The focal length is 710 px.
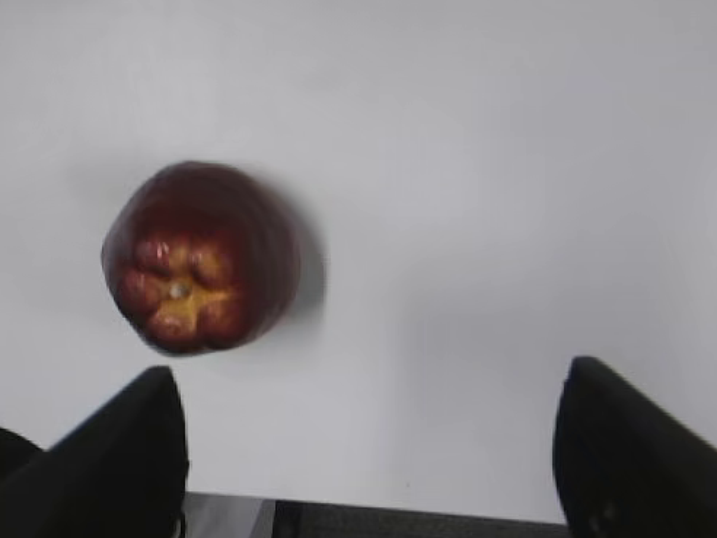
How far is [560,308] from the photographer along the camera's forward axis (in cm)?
30.4

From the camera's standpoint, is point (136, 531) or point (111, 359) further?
point (111, 359)

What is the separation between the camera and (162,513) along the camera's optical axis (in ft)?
0.359

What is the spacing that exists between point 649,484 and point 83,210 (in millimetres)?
272

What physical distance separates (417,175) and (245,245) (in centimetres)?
9.2

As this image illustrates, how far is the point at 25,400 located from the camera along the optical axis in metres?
0.320

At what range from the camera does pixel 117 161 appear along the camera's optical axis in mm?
303

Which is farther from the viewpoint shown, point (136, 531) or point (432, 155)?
point (432, 155)

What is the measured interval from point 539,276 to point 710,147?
0.283ft

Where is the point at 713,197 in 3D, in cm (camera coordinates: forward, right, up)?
(29.4, 14.7, 3.0)

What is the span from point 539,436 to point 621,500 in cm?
22.7

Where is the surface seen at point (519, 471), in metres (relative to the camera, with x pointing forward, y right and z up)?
(0.315, 0.071, -0.090)

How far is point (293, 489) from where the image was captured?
32.1cm

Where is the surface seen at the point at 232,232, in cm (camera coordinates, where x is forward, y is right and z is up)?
(23.7, -4.1, 1.2)

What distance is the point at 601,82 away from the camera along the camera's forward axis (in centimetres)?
29.0

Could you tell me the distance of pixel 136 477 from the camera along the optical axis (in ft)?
0.325

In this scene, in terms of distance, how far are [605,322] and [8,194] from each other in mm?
258

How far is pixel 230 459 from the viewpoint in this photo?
320 mm

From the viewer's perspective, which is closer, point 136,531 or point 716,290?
point 136,531

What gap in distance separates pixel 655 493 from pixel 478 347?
224 millimetres

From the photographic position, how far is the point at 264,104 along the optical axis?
298mm
